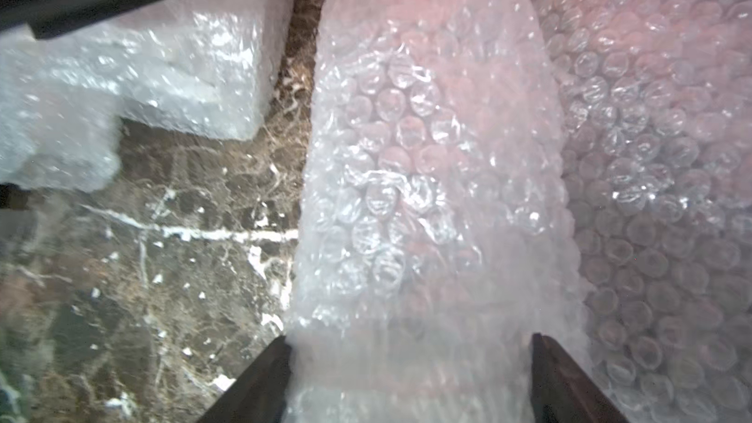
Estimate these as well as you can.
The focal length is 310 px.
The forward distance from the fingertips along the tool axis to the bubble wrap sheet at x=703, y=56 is 6.7 centimeters.
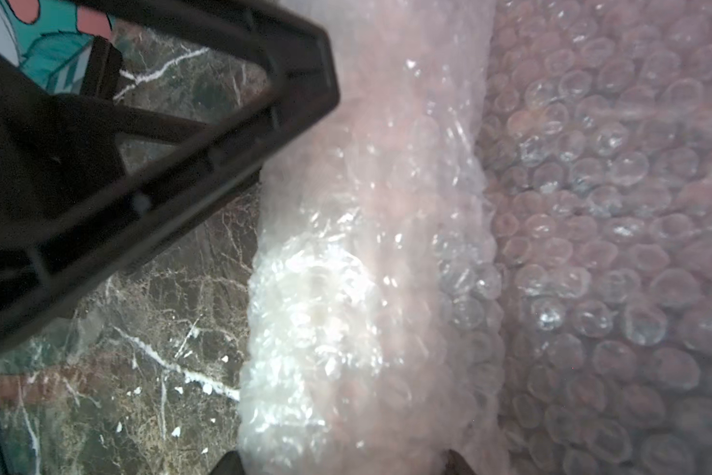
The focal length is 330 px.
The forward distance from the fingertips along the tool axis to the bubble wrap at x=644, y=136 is 4.2 centimeters.
